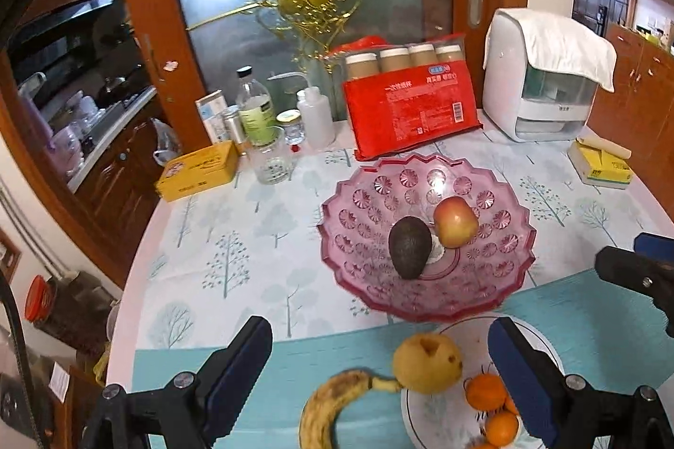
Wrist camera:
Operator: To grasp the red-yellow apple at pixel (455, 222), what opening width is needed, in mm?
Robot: 55 mm
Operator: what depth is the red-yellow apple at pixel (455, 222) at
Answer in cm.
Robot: 36.6 cm
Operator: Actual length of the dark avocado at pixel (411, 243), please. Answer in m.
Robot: 0.080 m
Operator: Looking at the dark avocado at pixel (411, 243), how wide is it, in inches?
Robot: 2.2 in
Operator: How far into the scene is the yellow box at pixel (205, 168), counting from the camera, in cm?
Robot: 51.0 cm
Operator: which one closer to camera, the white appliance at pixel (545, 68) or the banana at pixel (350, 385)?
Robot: The banana
